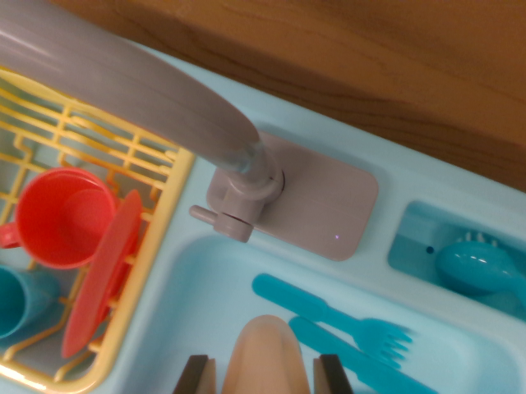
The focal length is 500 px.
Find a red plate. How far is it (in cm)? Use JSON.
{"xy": [103, 275], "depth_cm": 25.1}
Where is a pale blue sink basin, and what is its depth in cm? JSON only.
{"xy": [205, 288], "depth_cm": 33.6}
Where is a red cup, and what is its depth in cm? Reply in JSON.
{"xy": [61, 218], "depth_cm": 33.0}
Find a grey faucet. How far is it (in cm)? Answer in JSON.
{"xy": [238, 193], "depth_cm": 22.1}
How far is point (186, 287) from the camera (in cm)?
32.4
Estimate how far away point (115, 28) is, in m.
0.394
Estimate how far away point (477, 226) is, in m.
0.286
